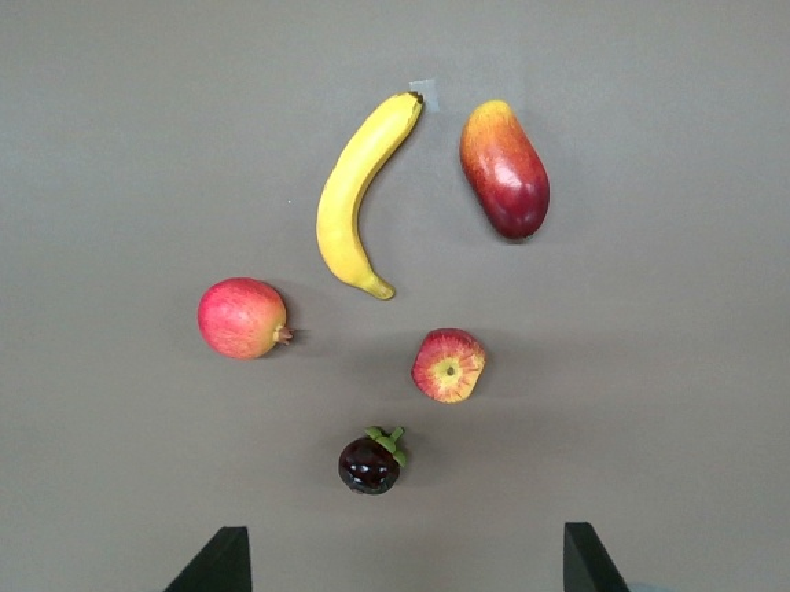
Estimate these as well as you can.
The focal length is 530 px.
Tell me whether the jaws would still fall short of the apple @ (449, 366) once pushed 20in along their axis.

no

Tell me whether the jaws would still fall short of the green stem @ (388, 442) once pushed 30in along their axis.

no

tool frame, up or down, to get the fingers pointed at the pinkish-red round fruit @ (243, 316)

up

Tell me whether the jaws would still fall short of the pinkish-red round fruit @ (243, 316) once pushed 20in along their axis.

no

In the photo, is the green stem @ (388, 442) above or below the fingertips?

above

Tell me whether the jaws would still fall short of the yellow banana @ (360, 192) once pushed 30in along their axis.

no

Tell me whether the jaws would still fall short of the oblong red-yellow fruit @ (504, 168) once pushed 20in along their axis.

no

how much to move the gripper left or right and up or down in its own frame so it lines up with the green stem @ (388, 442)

left 2in and down 3in

